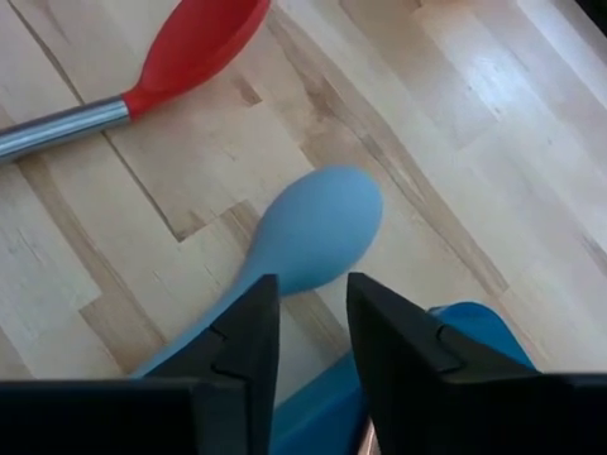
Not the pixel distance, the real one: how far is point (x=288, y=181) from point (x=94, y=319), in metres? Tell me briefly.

0.124 meters or so.

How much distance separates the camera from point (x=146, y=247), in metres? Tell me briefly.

0.206 meters from the camera.

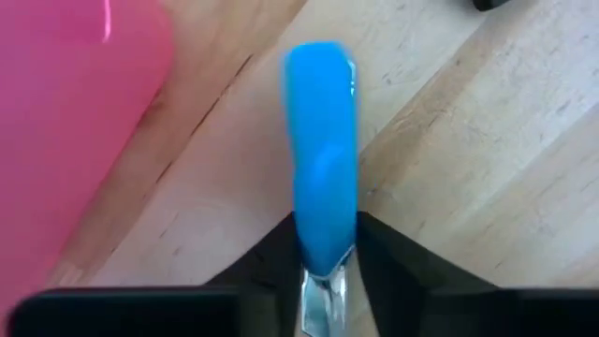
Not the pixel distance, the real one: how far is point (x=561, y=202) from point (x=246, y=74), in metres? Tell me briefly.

0.117 meters or so.

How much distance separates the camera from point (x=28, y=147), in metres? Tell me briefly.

0.103 meters from the camera.

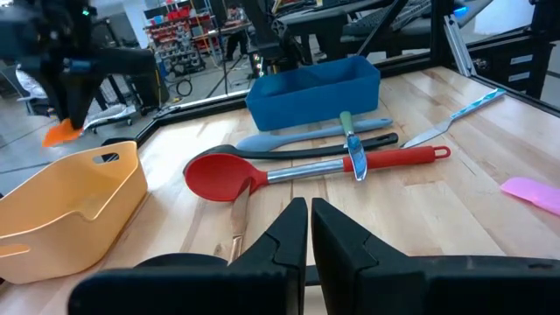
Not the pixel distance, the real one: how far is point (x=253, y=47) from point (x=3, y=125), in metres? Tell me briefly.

7.107 meters or so.

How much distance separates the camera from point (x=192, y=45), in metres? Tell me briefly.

4.744 meters from the camera.

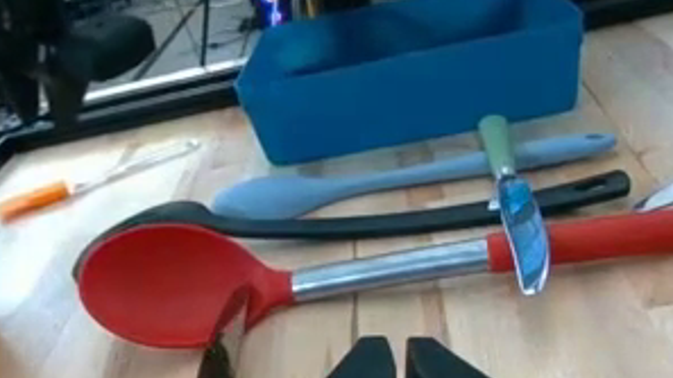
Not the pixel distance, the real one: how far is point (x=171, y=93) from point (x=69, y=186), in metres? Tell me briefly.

0.175 meters or so.

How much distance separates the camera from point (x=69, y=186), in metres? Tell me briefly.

0.633 meters from the camera.

